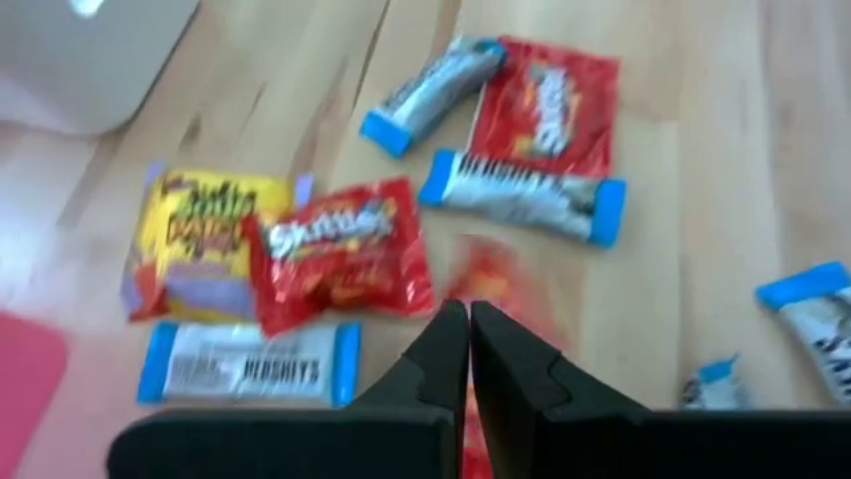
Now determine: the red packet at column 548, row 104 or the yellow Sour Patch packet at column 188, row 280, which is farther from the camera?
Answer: The red packet
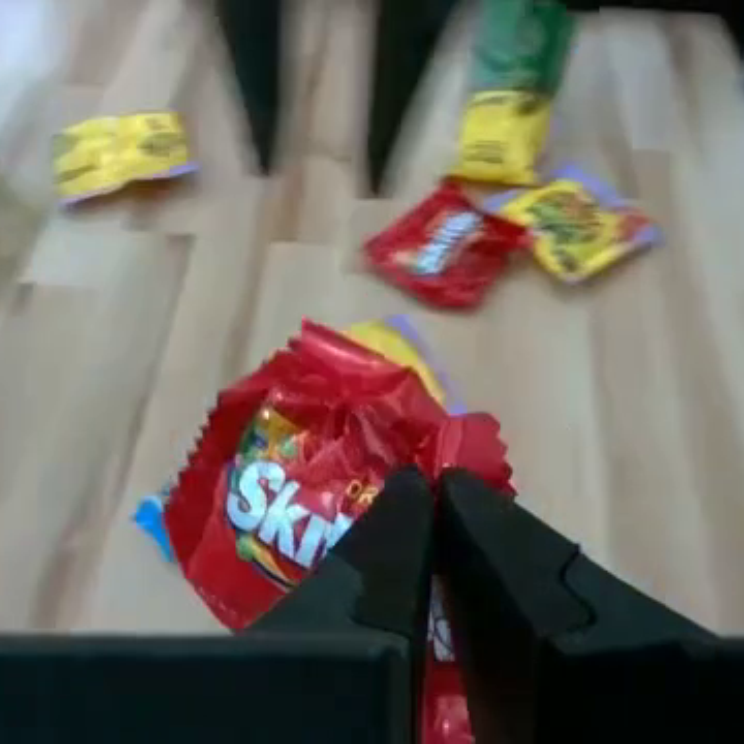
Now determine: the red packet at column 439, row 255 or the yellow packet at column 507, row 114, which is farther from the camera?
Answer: The yellow packet
